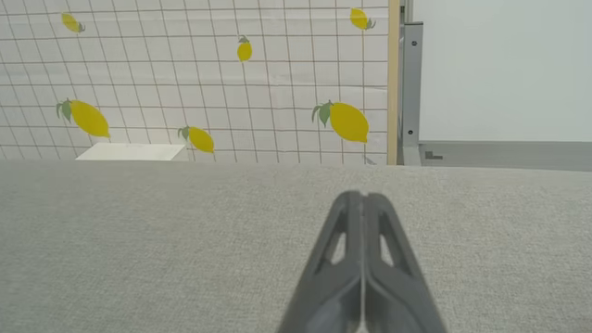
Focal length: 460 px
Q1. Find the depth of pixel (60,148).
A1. It's 114.7 cm away.

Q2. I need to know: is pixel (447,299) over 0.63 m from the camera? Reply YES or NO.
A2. NO

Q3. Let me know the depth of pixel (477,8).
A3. Its depth is about 91.1 cm.

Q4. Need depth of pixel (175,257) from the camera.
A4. Somewhere near 34.0 cm.

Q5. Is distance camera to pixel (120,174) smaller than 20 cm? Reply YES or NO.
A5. NO

